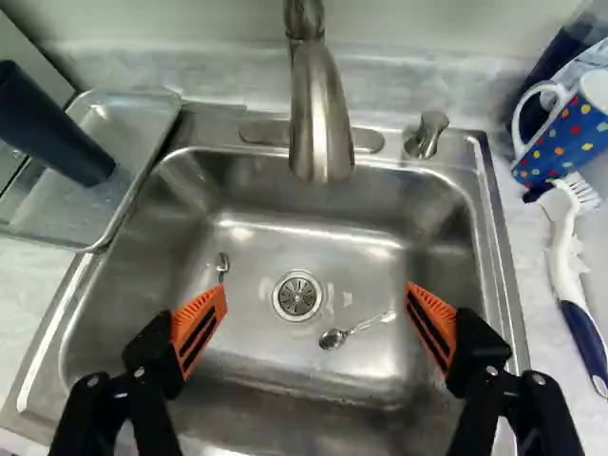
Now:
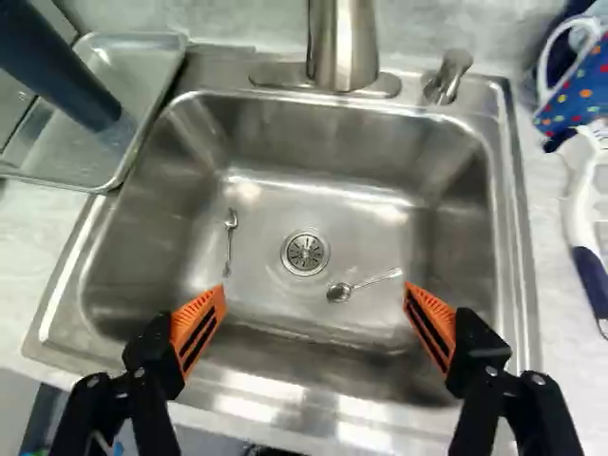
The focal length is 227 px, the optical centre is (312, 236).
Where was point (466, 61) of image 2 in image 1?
[443, 122]
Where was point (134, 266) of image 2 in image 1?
[119, 322]
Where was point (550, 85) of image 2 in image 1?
[525, 141]
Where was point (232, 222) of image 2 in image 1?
[222, 267]
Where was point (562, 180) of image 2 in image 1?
[544, 232]
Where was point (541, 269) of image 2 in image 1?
[530, 323]
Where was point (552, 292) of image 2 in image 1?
[543, 346]
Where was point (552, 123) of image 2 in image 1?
[529, 175]
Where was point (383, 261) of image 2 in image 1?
[376, 304]
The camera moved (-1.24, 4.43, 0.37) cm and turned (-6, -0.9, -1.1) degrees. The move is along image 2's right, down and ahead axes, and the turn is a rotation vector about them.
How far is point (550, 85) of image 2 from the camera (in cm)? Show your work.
Same point in image 1: (525, 141)
Lens distortion: too large to triangulate
Estimated depth ≈ 31.2 cm
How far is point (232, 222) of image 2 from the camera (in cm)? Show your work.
Same point in image 1: (222, 267)
Lens distortion: small
Corrected for the turn = (222, 267) rotated by (6, 0.9, 1.1) degrees = (226, 241)
Parallax in y = 241 − 222 = 19 px
Pixels from centre = 241 − 236 = 5 px
Depth = (focal length × move down − pixels from centre × move ahead) ÷ parallax = (227 × 4.43 − 5 × 0.37) ÷ 19 = (1005.61 − 1.85) ÷ 19 = 1003.76 ÷ 19 = 52.8 cm
